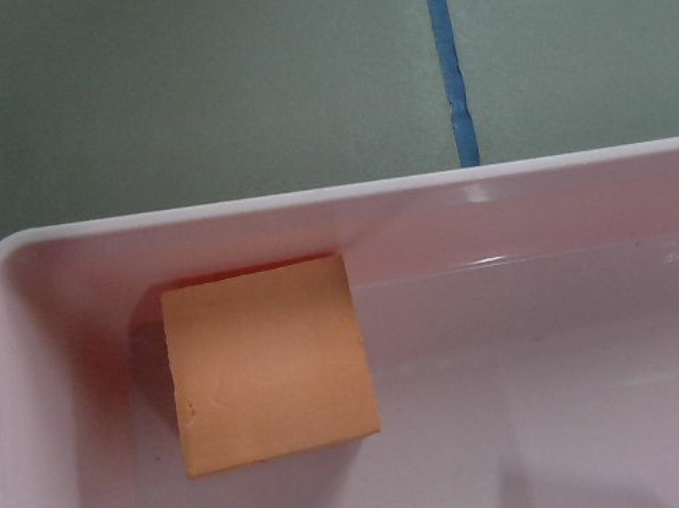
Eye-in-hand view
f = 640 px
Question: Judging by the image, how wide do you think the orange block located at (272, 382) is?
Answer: Something like 6.1 cm.

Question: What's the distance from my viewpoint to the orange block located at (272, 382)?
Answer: 20.6 cm, roughly.

